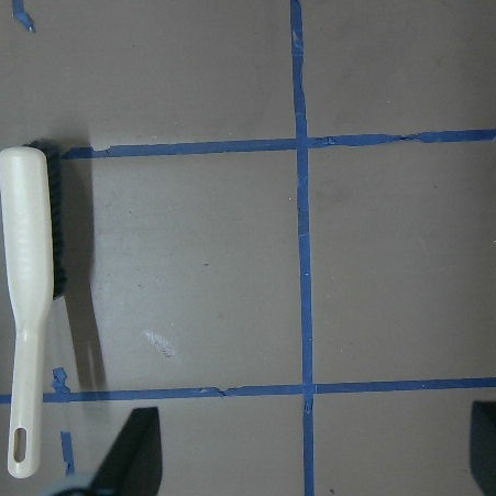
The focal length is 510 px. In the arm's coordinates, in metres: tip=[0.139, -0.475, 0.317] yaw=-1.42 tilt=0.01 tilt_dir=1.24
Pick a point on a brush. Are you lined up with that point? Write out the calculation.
Brush: pixel (28, 168)
Going straight down, the gripper lands at: (291, 257)
Offset right in the picture ≈ -0.215 m
Offset up in the picture ≈ 0.087 m
Picture right, in the arm's axes = (cos(yaw), sin(yaw)) = (cos(-1.42), sin(-1.42)) = (0.150, -0.989)
Picture up, in the arm's axes = (-sin(yaw), cos(yaw)) = (0.989, 0.150)
Move = offset right × picture right + offset up × picture up = -0.215 × (0.150, -0.989) + 0.087 × (0.989, 0.150) = (0.054, 0.226) m
Goal = tip + move = (0.139, -0.475) + (0.054, 0.226) = (0.193, -0.249) m
Length of the move = √(0.054² + 0.226²) = 0.232 m
Lined up (within 0.02 m)? 0.232 ≥ 0.02, so no
